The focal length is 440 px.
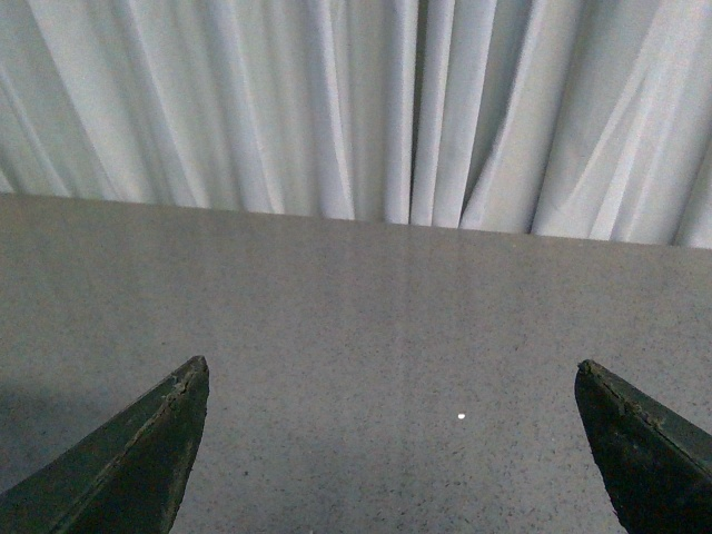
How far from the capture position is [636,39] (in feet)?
1.49

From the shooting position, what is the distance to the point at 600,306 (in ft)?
1.65

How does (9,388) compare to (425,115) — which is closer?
(9,388)

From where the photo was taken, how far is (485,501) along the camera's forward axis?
318 millimetres

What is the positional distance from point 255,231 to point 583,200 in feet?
1.53

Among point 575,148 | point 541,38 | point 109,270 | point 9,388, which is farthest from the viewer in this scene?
point 109,270

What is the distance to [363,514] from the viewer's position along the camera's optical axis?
12.30 inches

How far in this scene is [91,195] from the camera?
0.82 m

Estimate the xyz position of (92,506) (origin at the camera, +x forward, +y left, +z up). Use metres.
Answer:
(0.062, 0.037, -0.033)

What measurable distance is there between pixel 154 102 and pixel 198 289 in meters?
0.32

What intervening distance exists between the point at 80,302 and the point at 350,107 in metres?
0.43

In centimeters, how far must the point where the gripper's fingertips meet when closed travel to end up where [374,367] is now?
34.1

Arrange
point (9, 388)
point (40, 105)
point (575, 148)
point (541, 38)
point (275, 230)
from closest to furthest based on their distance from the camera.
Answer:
point (9, 388), point (541, 38), point (575, 148), point (275, 230), point (40, 105)

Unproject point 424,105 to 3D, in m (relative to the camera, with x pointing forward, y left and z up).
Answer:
(0.563, -0.087, 0.213)

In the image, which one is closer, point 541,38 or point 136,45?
point 541,38

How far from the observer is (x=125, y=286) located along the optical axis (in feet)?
1.85

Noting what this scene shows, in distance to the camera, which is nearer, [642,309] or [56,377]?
[56,377]

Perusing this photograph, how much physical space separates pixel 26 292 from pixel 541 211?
689mm

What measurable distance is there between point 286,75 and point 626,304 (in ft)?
1.73

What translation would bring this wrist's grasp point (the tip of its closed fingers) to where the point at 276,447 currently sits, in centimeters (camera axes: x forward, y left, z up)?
(26.0, 7.3, -12.1)

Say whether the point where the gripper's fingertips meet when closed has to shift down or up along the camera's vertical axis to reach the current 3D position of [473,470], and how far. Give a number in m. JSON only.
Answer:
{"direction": "down", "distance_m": 0.129}

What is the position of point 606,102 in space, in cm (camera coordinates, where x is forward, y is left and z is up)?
(49.6, -28.3, 19.2)

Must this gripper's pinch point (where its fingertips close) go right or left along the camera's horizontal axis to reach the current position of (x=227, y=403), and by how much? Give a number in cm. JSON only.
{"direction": "left", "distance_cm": 12.5}

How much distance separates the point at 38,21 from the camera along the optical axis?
635 mm

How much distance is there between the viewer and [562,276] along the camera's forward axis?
1.826 feet

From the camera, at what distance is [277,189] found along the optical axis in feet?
2.36

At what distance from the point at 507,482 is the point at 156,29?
2.280ft
